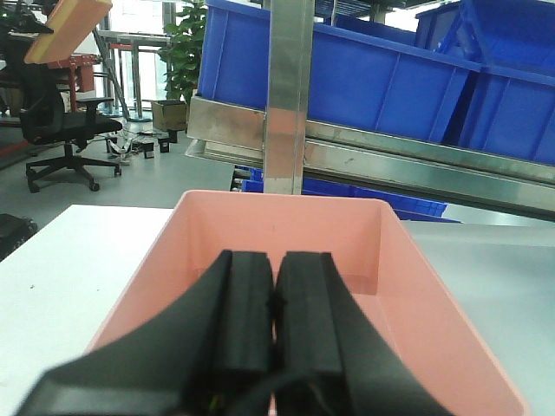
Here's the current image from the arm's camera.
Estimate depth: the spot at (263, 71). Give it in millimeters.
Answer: The camera is 695 mm from the spot at (263, 71).
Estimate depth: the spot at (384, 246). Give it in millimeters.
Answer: The camera is 476 mm from the spot at (384, 246).
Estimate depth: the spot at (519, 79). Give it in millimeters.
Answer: The camera is 738 mm from the spot at (519, 79).
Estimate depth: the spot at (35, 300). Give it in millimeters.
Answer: The camera is 471 mm from the spot at (35, 300).
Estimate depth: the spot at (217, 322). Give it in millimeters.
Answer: The camera is 82 mm from the spot at (217, 322).
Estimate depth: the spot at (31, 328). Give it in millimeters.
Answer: The camera is 431 mm from the spot at (31, 328).
